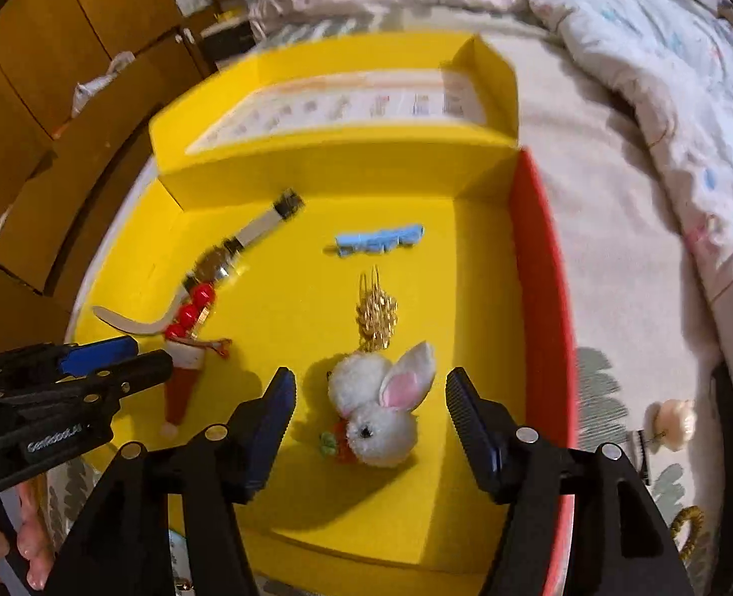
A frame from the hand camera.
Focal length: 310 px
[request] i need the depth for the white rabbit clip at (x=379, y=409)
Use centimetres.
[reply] 11.9
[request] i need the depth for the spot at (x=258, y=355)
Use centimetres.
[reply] 18.4
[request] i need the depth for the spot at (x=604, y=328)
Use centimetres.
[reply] 15.7
